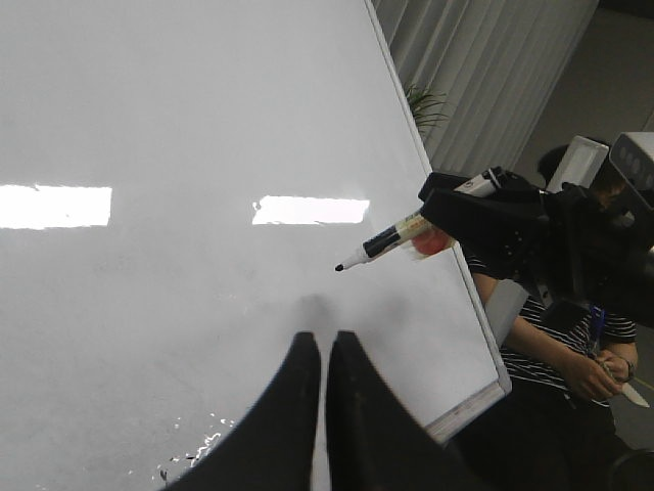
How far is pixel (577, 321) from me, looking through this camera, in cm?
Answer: I'd say 30.0 cm.
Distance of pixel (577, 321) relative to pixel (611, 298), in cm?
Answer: I'd say 2.8 cm.
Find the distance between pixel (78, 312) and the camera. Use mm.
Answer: It's about 254 mm away.
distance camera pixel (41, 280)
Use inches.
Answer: 9.7 in from the camera.
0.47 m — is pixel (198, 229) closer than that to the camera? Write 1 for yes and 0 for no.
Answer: 1
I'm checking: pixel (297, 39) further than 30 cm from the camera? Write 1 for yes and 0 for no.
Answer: 1
